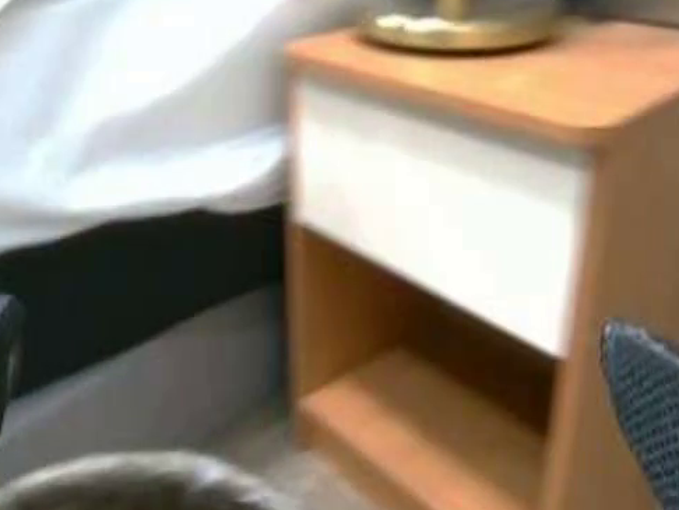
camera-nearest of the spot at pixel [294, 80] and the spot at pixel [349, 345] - the spot at pixel [294, 80]
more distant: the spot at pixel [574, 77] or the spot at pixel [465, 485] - the spot at pixel [465, 485]
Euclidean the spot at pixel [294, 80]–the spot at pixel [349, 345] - 0.321 meters
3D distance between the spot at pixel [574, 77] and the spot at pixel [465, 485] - 0.364 meters
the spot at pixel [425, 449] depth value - 0.859 meters
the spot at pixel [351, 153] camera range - 0.738 meters
